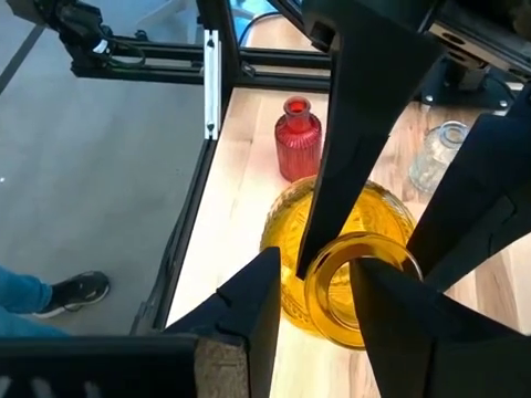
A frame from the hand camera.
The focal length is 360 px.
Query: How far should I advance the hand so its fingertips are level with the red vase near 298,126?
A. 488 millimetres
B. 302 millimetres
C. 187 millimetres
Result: B
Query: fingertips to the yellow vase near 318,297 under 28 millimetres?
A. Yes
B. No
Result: A
